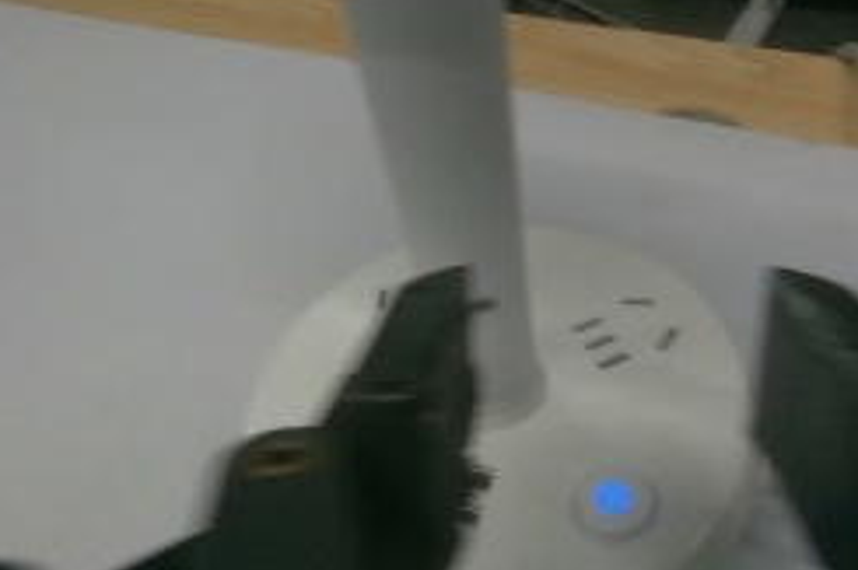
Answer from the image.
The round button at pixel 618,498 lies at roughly 0.15 metres from the camera.
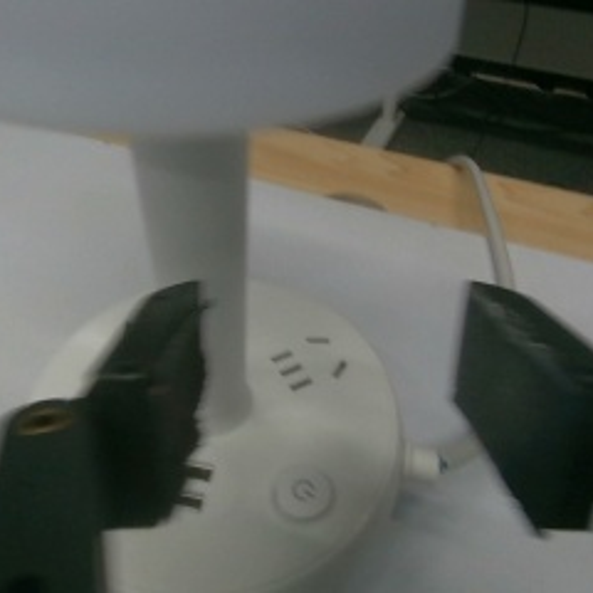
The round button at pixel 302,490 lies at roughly 0.15 metres from the camera.
